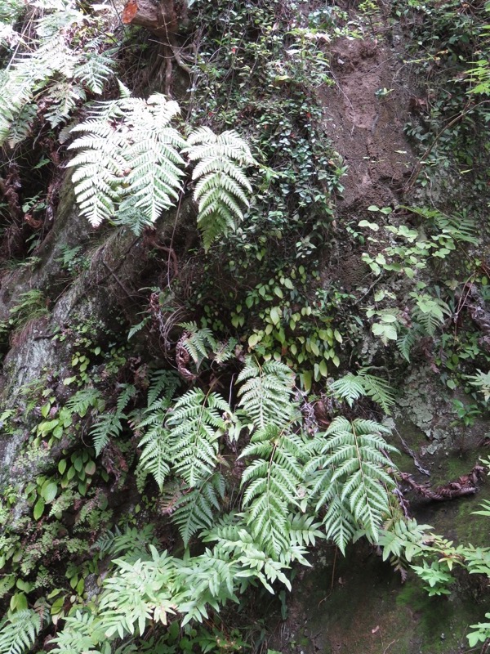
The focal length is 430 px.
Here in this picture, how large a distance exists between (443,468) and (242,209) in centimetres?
247

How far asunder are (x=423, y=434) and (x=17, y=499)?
11.6 feet

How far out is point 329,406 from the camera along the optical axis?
10.6ft

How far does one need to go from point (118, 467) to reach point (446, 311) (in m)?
3.01

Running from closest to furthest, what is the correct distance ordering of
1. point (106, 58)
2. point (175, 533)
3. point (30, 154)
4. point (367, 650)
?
1. point (367, 650)
2. point (175, 533)
3. point (106, 58)
4. point (30, 154)

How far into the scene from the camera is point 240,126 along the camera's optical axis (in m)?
3.55

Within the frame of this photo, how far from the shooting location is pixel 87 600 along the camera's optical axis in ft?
11.4

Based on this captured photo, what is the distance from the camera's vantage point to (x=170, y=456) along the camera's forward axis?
3129mm

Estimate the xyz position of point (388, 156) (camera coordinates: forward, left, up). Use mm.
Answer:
(3834, -1273, 1513)

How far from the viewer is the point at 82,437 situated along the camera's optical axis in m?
3.85

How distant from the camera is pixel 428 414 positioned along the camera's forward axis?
11.2 ft

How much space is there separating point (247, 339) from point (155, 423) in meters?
0.97

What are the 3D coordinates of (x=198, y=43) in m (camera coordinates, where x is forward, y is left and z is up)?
(3.88, 0.41, 2.54)

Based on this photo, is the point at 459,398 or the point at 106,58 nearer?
the point at 459,398

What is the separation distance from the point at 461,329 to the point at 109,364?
309 centimetres

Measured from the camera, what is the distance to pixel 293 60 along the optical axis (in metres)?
3.58

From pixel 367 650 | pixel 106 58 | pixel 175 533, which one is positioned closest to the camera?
pixel 367 650

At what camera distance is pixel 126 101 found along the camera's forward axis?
3338mm

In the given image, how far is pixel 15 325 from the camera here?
490 cm

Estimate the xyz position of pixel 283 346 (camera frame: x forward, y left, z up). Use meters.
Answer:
(3.49, -0.31, -0.16)

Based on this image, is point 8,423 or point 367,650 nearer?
point 367,650

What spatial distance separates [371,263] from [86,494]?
10.4 feet
